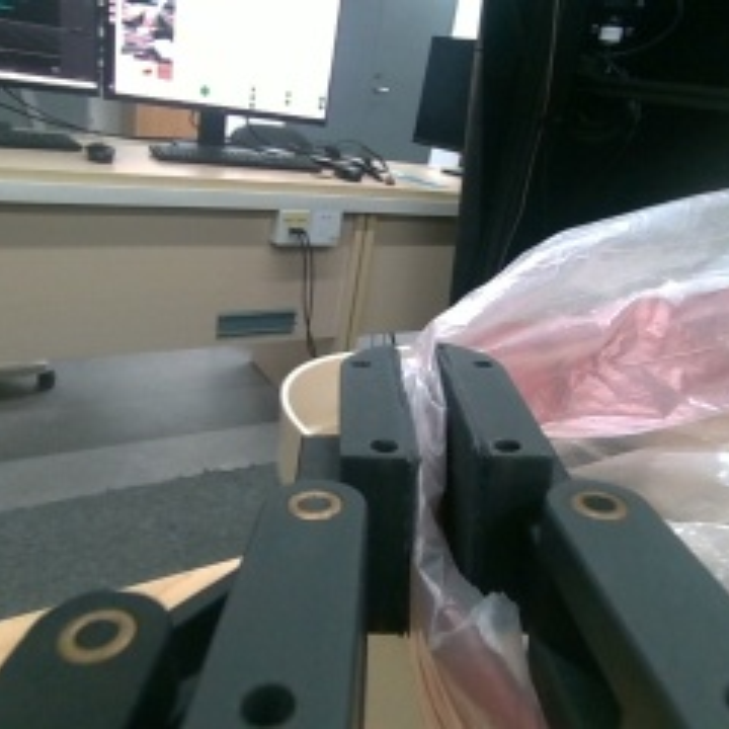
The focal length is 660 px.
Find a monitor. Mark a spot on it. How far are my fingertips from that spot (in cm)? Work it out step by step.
Where the fingertips would meet: at (404, 408), depth ≈ 11.4 cm
Monitor: at (214, 56), depth ≈ 167.0 cm
Forward = object depth − fingertip depth = 167.0 − 11.4 = 155.6 cm
Right of the fingertips ≈ -35.2 cm
Down from the fingertips ≈ -79.1 cm
Total distance = √(forward² + right² + down²) = √(155.6² + (-35.2)² + (-79.1)²) = 178.1 cm
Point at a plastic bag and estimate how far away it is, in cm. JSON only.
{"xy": [633, 341], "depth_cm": 16.5}
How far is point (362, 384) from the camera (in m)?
0.10
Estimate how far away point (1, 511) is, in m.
1.43
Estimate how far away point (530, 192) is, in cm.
144.4
